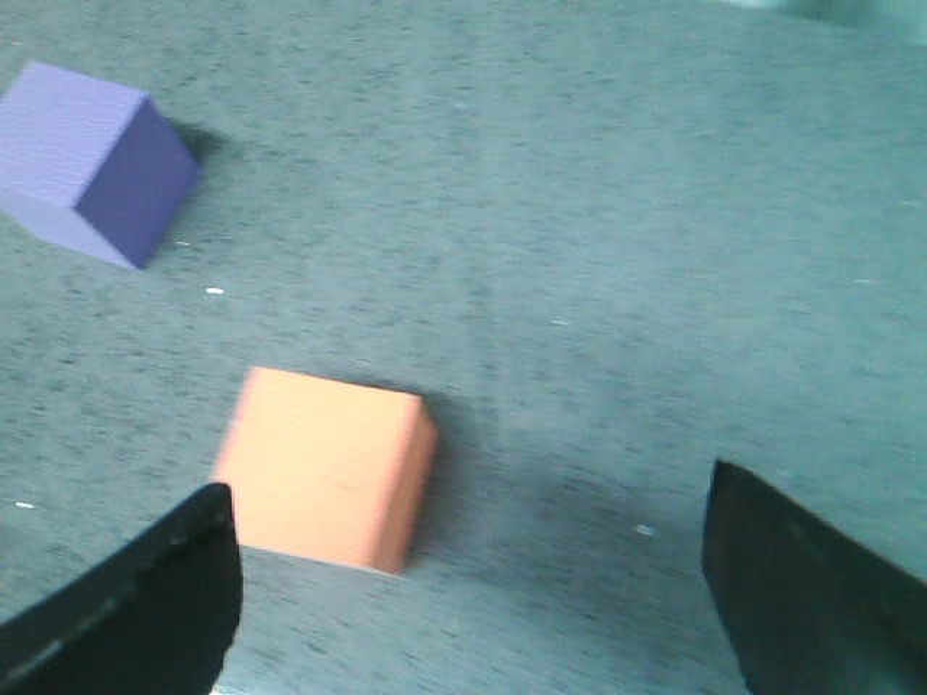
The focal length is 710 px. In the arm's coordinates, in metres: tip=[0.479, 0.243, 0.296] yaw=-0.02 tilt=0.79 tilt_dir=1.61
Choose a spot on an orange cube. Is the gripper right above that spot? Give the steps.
Orange cube: pixel (326, 465)
Where the gripper would land: (505, 603)
Error right in the image ≈ -0.056 m
Error up in the image ≈ 0.040 m
Image right, in the arm's axes = (cos(yaw), sin(yaw)) = (cos(-0.02), sin(-0.02)) = (1.000, -0.020)
Image up, in the arm's axes = (-sin(yaw), cos(yaw)) = (0.020, 1.000)
Move = error right × image right + error up × image up = -0.056 × (1.000, -0.020) + 0.040 × (0.020, 1.000) = (-0.055, 0.041) m
Goal = tip + move = (0.479, 0.243) + (-0.055, 0.041) = (0.424, 0.284) m
Length of the move = √((-0.055)² + 0.041²) = 0.069 m
Lined up (within 0.02 m)? 0.069 ≥ 0.02, so no
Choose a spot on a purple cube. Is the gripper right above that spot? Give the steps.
Purple cube: pixel (96, 161)
Where the gripper would land: (505, 603)
Error right in the image ≈ -0.153 m
Error up in the image ≈ 0.165 m
Image right, in the arm's axes = (cos(yaw), sin(yaw)) = (cos(-0.02), sin(-0.02)) = (1.000, -0.020)
Image up, in the arm's axes = (-sin(yaw), cos(yaw)) = (0.020, 1.000)
Move = error right × image right + error up × image up = -0.153 × (1.000, -0.020) + 0.165 × (0.020, 1.000) = (-0.150, 0.168) m
Goal = tip + move = (0.479, 0.243) + (-0.150, 0.168) = (0.329, 0.411) m
Length of the move = √((-0.150)² + 0.168²) = 0.225 m
Lined up (within 0.02 m)? 0.225 ≥ 0.02, so no
